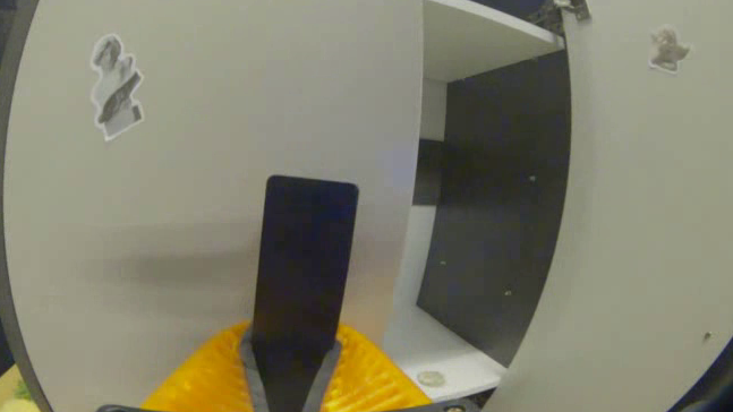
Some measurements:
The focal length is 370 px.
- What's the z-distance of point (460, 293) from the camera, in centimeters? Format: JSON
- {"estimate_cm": 27.6}
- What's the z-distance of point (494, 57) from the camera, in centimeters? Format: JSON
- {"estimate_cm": 20.6}
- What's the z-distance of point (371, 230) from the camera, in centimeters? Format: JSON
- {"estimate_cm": 13.1}
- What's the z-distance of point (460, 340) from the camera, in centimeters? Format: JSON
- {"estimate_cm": 27.1}
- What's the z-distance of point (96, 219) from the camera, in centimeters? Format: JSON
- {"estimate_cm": 9.4}
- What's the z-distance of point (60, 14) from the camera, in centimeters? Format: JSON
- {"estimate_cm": 7.2}
